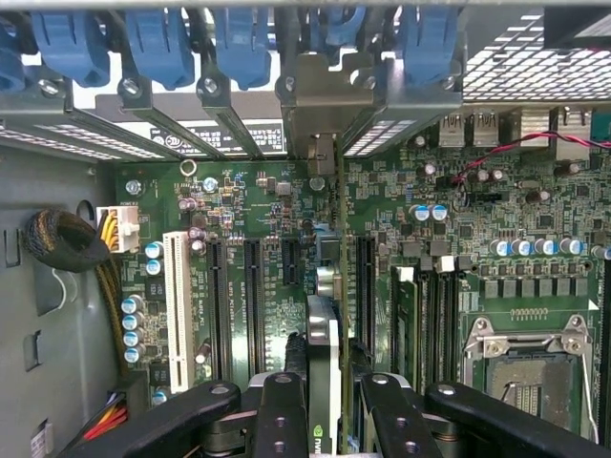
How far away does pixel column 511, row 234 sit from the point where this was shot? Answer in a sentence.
From the lens, pixel column 511, row 234 is about 21.0 centimeters away.
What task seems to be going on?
The gripper is handling a graphics card in an open computer case.
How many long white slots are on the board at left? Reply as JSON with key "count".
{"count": 1}
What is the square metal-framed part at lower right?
A CPU socket
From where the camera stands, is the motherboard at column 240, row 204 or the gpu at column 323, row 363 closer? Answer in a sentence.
Out of the motherboard at column 240, row 204 and the gpu at column 323, row 363, closest to the camera is the gpu.
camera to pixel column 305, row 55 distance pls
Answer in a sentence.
Along the camera's viewing axis, pixel column 305, row 55 is 9.4 centimeters out.
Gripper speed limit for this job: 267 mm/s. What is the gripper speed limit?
The gripper speed limit is 267 mm/s.
